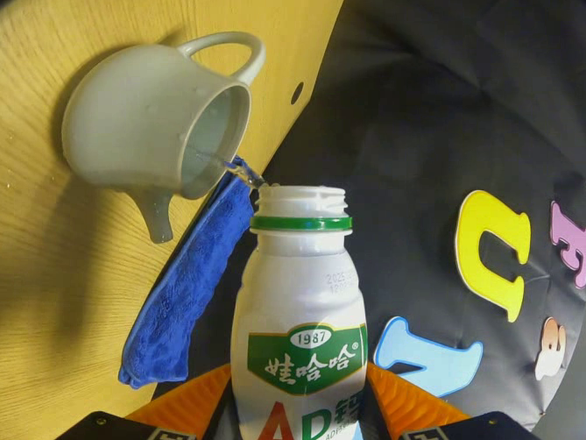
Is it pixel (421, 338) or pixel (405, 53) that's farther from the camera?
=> pixel (405, 53)
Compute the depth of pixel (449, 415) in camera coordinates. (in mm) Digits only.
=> 65
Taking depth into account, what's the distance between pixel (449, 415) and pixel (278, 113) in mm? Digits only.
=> 539
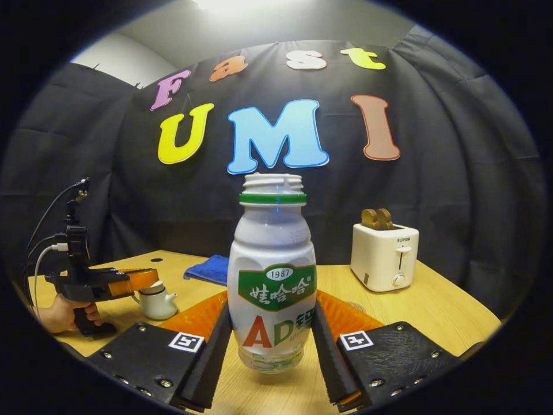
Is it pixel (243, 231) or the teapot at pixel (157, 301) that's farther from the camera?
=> teapot at pixel (157, 301)
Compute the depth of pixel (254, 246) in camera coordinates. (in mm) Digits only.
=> 91
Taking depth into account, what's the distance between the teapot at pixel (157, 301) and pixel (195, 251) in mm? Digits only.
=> 477
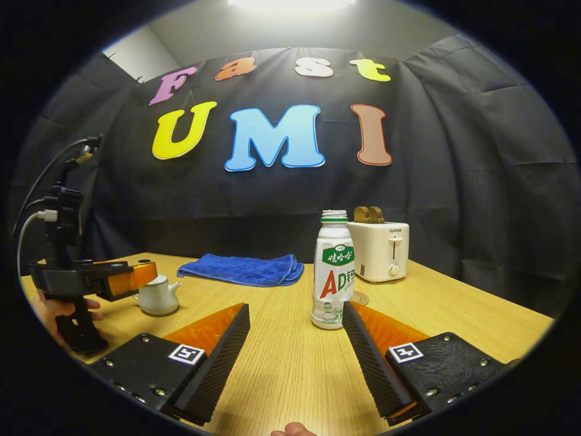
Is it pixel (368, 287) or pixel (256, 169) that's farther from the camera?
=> pixel (256, 169)
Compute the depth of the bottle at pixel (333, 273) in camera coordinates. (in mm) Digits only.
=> 244
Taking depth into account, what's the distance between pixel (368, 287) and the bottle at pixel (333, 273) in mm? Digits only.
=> 236
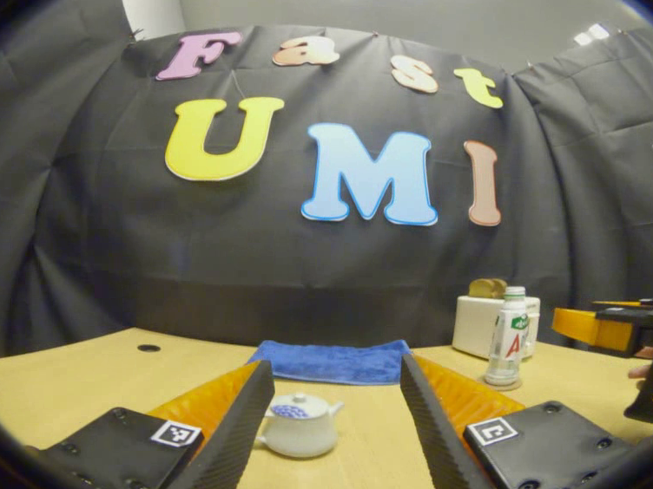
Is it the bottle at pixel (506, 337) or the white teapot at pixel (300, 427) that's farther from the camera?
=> bottle
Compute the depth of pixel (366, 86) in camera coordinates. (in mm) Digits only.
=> 831
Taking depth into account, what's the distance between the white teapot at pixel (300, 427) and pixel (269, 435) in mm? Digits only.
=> 41
